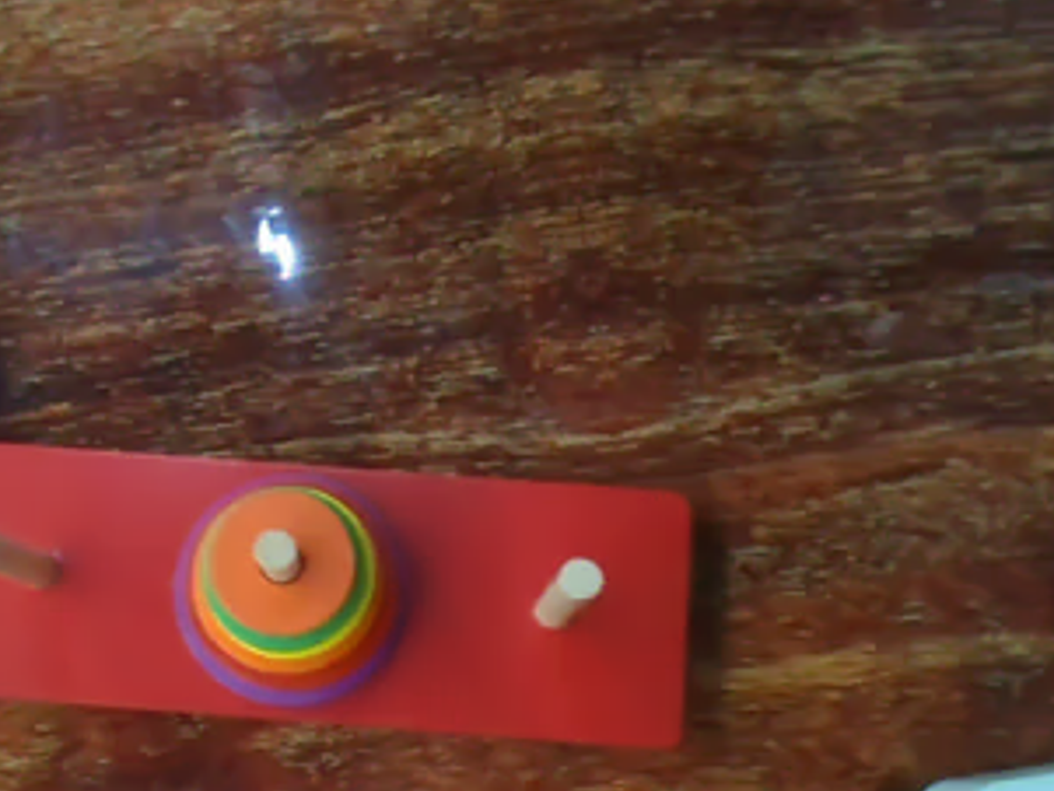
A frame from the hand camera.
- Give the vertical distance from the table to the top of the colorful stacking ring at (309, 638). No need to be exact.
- 2 inches
